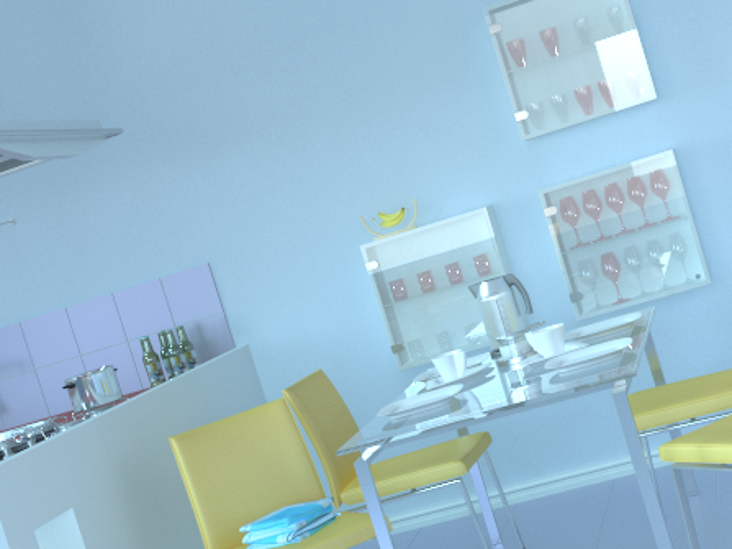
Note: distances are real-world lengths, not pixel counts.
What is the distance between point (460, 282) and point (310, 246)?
1.96ft

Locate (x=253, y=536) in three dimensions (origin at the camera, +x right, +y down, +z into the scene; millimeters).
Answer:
(-288, 668, 3681)

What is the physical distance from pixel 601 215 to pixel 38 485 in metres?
2.10

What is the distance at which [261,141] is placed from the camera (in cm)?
514

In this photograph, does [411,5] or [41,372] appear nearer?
[411,5]

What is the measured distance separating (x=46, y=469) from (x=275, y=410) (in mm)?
665

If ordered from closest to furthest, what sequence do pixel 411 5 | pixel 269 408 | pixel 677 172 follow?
pixel 269 408
pixel 677 172
pixel 411 5

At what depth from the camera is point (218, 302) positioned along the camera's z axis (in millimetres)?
5226

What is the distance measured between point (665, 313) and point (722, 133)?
0.62 meters

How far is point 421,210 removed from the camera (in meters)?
5.03

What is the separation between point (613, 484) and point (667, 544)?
1.62m

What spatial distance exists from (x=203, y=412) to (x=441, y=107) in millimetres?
1319

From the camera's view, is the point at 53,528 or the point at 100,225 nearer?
the point at 53,528

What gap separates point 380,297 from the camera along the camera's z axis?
16.2 feet

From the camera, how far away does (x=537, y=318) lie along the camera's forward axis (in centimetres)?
498

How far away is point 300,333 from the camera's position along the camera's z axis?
518 centimetres

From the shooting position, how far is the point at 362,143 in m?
5.06

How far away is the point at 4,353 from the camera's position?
17.9ft

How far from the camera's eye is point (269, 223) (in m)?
5.17

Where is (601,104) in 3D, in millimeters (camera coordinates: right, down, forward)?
(760, -548, 4700)

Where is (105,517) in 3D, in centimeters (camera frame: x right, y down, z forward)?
(-69, 64, 382)

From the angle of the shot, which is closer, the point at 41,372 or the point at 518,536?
the point at 518,536

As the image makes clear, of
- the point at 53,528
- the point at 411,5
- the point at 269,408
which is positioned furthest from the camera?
the point at 411,5
